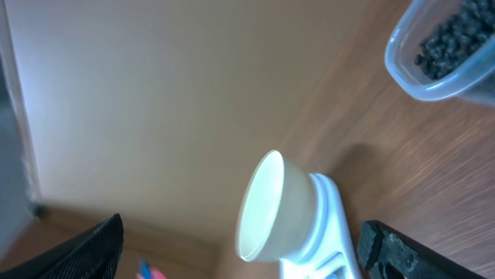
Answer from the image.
Prompt: distance camera the white scale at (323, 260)
[A] 31.3cm
[B] 7.7cm
[C] 15.5cm
Response: A

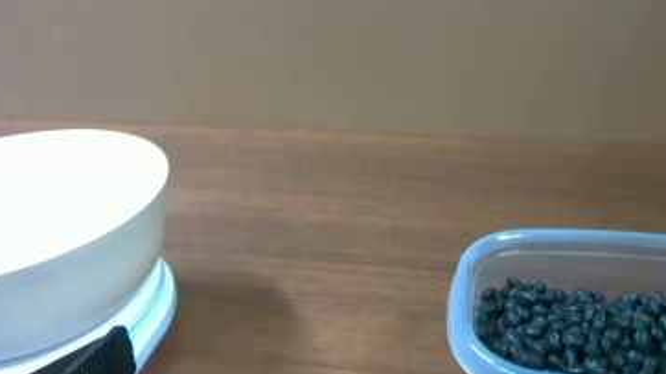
Prompt: distance camera the bowl at (2, 233)
[A] 18.2cm
[B] 37.5cm
Response: B

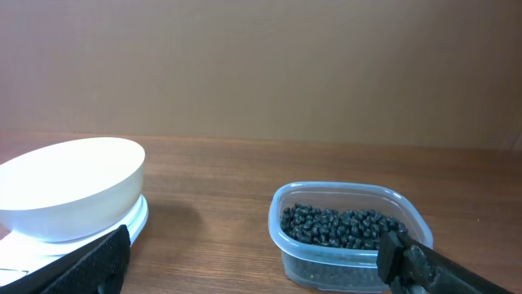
Prompt: distance camera the bowl at (71, 184)
[A] 37.4cm
[B] 20.4cm
Response: A

